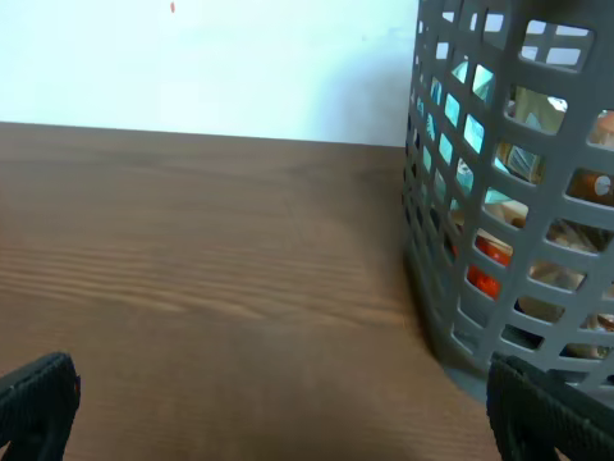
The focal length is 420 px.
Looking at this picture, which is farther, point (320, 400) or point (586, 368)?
point (320, 400)

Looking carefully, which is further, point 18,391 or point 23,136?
point 23,136

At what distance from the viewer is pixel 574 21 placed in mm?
138

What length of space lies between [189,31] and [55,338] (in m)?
0.414

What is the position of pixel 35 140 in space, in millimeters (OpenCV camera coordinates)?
(-379, -126, 554)

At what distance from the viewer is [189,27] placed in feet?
1.721

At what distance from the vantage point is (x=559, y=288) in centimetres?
19.2

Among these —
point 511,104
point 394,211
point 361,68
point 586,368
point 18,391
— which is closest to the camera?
point 18,391

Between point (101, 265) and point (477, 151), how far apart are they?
0.308 meters

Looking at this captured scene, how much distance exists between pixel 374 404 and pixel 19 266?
12.24 inches

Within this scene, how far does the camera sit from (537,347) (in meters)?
0.218

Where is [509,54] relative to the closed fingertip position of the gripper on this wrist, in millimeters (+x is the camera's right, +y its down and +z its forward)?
(85, -102, 69)

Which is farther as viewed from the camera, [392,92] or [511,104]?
[392,92]

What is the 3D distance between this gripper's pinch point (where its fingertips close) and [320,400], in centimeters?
18.5

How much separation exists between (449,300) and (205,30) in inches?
18.12

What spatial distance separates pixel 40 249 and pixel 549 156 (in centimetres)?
39.6

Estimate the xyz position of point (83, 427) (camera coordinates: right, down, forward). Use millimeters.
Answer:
(-132, 116, 236)

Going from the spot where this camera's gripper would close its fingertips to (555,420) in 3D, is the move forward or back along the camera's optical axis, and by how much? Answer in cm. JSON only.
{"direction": "back", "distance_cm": 2.1}

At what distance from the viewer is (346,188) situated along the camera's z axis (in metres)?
0.494

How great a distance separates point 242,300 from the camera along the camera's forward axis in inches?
13.03

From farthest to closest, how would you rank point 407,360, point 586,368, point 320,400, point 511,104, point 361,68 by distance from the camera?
1. point 361,68
2. point 407,360
3. point 320,400
4. point 586,368
5. point 511,104

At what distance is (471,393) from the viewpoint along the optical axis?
0.902ft

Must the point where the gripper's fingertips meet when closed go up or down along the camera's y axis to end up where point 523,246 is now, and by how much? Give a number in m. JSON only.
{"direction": "up", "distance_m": 0.027}

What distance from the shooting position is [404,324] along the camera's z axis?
323 mm

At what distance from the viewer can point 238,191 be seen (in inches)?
18.61

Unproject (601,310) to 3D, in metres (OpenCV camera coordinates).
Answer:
(0.133, 0.036, 0.194)

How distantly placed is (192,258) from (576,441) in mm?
336
